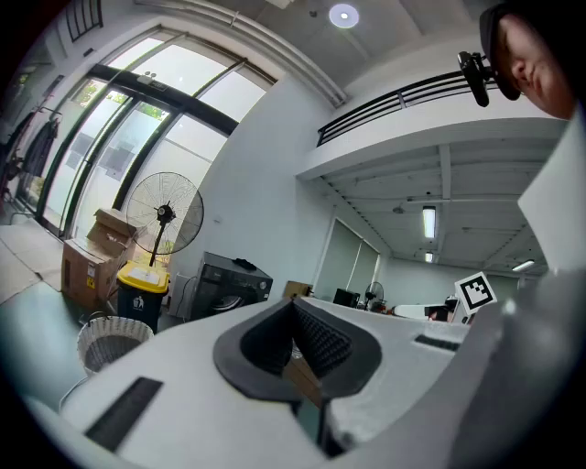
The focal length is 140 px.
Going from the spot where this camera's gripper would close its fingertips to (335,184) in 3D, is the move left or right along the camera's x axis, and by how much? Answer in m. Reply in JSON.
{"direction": "right", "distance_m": 0.866}

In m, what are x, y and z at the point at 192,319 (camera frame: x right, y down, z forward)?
(-0.734, 0.656, 0.798)

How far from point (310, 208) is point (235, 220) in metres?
1.357

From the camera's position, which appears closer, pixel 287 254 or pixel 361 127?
pixel 361 127

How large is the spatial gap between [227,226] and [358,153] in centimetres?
181.0

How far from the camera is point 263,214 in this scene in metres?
1.959

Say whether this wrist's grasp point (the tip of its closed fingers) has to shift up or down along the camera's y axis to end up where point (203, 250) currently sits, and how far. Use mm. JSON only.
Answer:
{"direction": "down", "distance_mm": 179}

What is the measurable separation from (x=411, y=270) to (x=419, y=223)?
3038 mm

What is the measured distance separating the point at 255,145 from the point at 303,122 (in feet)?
4.183

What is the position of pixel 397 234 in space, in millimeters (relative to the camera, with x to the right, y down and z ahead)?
(3233, 105, 3588)

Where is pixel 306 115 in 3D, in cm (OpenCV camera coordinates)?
(30.7, -236.6, 232.9)

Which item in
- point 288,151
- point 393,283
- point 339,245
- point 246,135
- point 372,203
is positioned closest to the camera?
point 246,135

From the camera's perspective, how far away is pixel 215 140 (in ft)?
5.824

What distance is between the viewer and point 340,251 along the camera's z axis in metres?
3.396

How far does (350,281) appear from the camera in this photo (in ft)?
12.598

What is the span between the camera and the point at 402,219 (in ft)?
9.009

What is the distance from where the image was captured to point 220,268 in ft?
3.011

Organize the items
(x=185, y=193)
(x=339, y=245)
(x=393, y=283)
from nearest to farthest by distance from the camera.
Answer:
(x=185, y=193)
(x=339, y=245)
(x=393, y=283)

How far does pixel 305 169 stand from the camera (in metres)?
2.080

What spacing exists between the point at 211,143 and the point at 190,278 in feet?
6.377

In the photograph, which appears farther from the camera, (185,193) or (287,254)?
(287,254)

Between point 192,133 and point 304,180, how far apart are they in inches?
78.42

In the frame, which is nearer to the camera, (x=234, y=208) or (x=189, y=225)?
(x=189, y=225)

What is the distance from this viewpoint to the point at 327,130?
7.819ft

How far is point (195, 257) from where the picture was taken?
4.774 feet

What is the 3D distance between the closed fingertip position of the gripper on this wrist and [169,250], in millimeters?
1523

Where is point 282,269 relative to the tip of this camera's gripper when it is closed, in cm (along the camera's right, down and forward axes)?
(-15.2, 57.2, 209.2)
